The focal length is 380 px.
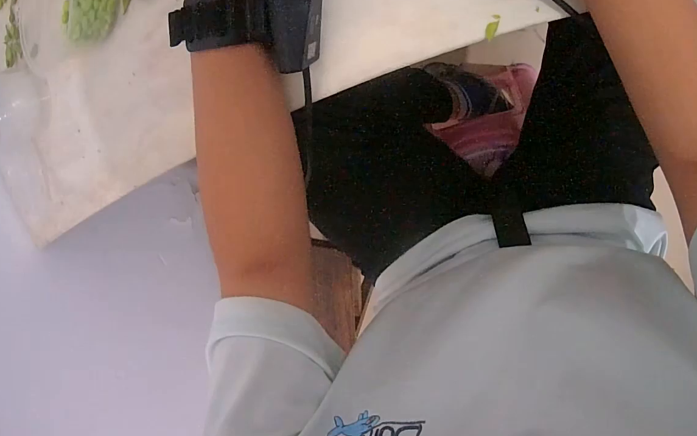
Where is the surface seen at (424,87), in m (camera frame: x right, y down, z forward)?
(0.138, -0.242, 0.657)

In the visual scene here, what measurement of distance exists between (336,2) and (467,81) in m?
0.512

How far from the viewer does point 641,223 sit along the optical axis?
31.0 cm

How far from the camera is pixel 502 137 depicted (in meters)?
0.512

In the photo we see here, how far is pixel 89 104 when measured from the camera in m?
0.327

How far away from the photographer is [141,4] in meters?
0.256

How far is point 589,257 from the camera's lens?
10.95 inches

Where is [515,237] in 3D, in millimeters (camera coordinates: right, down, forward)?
(159, 21, 333)

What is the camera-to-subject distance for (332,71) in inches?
9.80

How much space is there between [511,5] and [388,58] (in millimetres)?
91

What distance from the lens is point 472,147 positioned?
49.2cm

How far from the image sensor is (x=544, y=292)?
252 mm

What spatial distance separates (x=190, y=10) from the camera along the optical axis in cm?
18.8

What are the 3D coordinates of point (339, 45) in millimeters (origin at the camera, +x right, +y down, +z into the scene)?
(-9, -117, 237)
